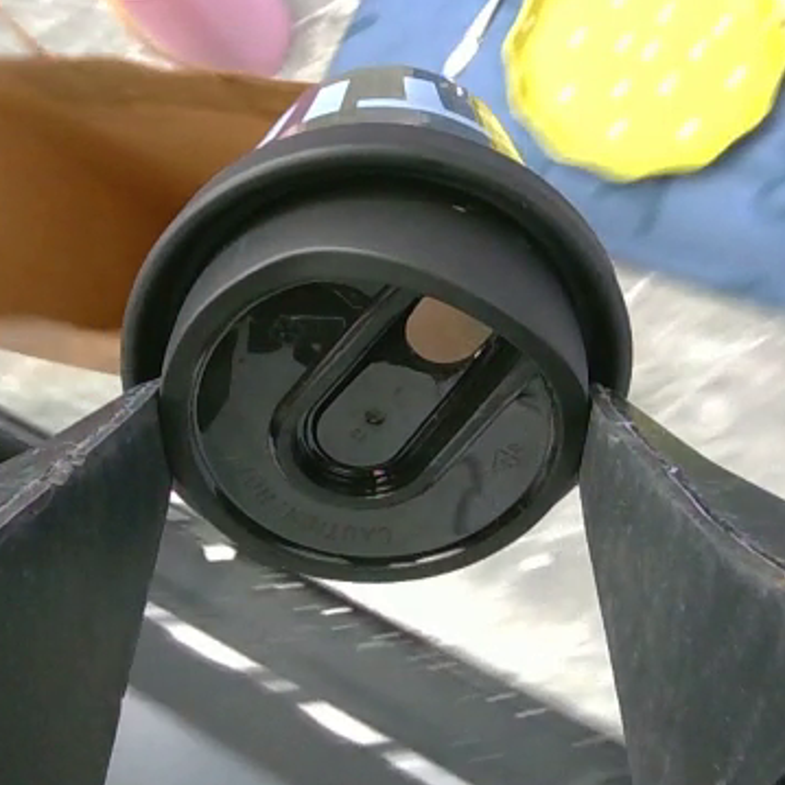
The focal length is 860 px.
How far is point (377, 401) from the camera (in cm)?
14.5
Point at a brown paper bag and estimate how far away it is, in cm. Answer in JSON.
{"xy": [53, 165], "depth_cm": 48.5}
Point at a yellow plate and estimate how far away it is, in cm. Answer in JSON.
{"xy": [652, 44], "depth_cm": 62.5}
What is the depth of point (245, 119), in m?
0.403
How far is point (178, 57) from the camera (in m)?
0.678
